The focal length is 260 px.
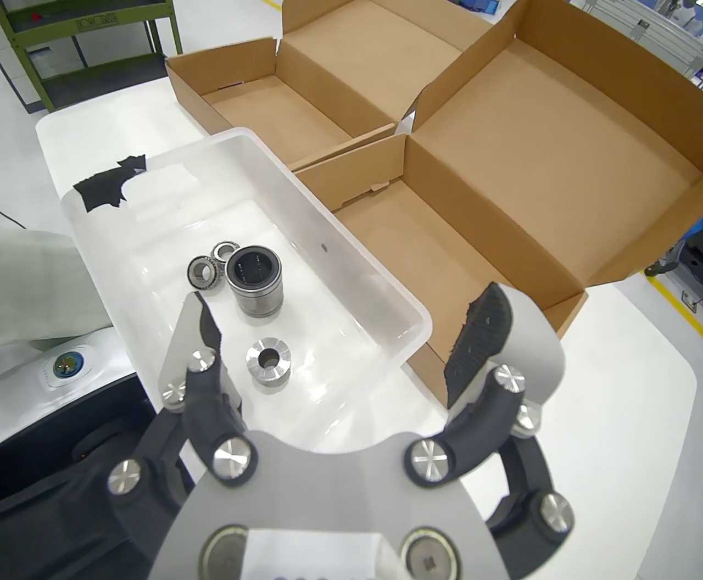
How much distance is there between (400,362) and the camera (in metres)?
0.198

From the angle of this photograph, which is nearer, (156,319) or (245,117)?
(156,319)

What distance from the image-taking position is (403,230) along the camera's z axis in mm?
373

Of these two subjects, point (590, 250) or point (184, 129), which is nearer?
point (590, 250)

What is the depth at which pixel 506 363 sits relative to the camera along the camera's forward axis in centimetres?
7.7

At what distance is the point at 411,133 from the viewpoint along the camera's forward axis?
37.3cm

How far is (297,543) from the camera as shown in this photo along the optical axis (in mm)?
44

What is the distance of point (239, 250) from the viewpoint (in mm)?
252

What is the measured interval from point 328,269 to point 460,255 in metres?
0.194

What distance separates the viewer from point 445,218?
1.273 ft

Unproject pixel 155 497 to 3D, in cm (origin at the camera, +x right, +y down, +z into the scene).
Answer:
(-4.5, 5.3, 5.9)

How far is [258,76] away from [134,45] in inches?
57.44

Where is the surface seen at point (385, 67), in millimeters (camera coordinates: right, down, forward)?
(74, -355, 426)

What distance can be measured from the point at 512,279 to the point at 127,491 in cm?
40.9

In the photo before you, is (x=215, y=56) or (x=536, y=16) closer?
(x=536, y=16)

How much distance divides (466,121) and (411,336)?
0.313m

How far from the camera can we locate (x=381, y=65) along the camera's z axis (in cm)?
42.9

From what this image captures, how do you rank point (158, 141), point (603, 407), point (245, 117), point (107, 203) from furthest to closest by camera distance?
point (245, 117) → point (158, 141) → point (603, 407) → point (107, 203)

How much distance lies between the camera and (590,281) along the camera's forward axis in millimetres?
283

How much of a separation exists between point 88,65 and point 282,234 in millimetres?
1787

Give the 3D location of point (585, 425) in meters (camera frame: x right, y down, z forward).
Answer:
(0.288, 0.173, 0.282)

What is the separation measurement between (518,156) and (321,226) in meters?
0.273

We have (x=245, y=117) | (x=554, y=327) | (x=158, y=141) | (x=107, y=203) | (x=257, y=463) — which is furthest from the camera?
(x=245, y=117)
